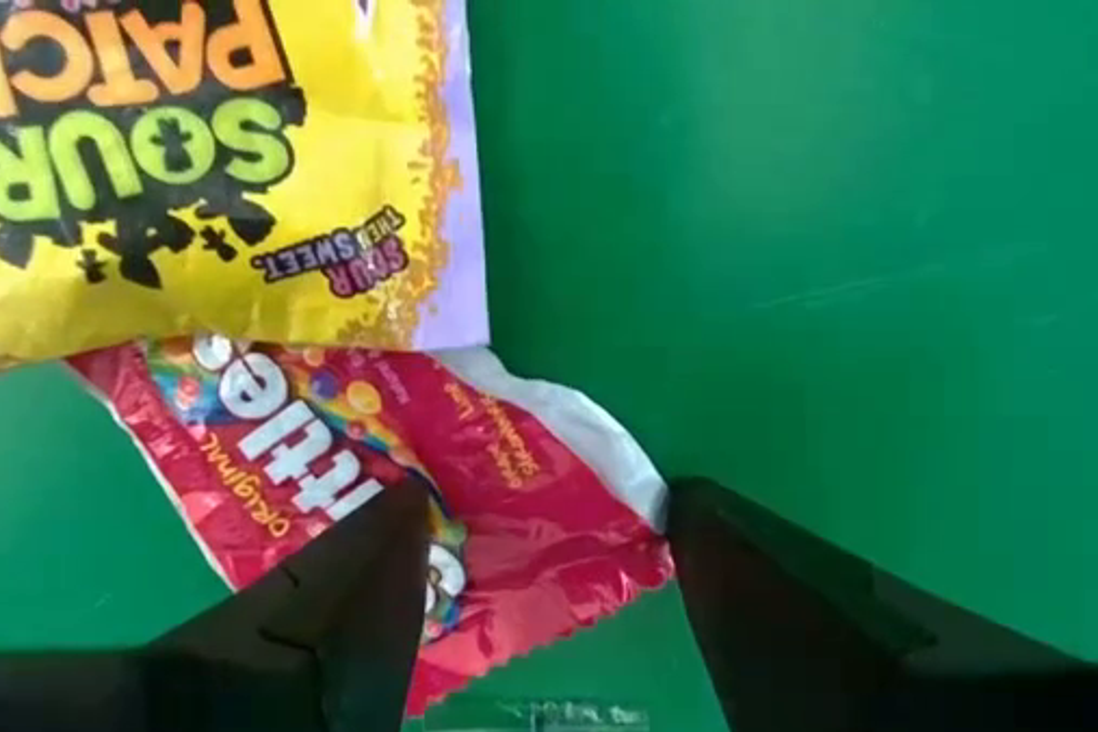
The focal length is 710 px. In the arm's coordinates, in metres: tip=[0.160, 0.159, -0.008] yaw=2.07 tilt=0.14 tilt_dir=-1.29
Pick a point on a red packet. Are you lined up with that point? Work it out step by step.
Red packet: at (367, 464)
Where the gripper would land: (561, 505)
Offset right in the picture: about -0.027 m
Offset up in the picture: about 0.010 m
Picture right, in the arm's axes = (cos(yaw), sin(yaw)) = (cos(2.07), sin(2.07)) = (-0.479, 0.878)
Picture up, in the arm's axes = (-sin(yaw), cos(yaw)) = (-0.878, -0.479)
Move = offset right * picture right + offset up * picture up = -0.027 * (-0.479, 0.878) + 0.010 * (-0.878, -0.479) = (0.004, -0.028) m
Target = tip + move = (0.160, 0.159) + (0.004, -0.028) = (0.164, 0.131) m
Distance to move = sqrt(0.004^2 + (-0.028)^2) = 0.028 m
Lined up (within 0.02 m)? 0.028 >= 0.02, so no
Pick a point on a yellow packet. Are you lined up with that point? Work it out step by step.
Yellow packet: at (193, 152)
Where the gripper would land: (561, 505)
Offset right in the picture: about -0.042 m
Offset up in the picture: about 0.052 m
Picture right, in the arm's axes = (cos(yaw), sin(yaw)) = (cos(2.07), sin(2.07)) = (-0.479, 0.878)
Picture up, in the arm's axes = (-sin(yaw), cos(yaw)) = (-0.878, -0.479)
Move = offset right * picture right + offset up * picture up = -0.042 * (-0.479, 0.878) + 0.052 * (-0.878, -0.479) = (-0.026, -0.062) m
Target = tip + move = (0.160, 0.159) + (-0.026, -0.062) = (0.134, 0.097) m
Distance to move = sqrt((-0.026)^2 + (-0.062)^2) = 0.067 m
Lined up (within 0.02 m)? 0.067 >= 0.02, so no
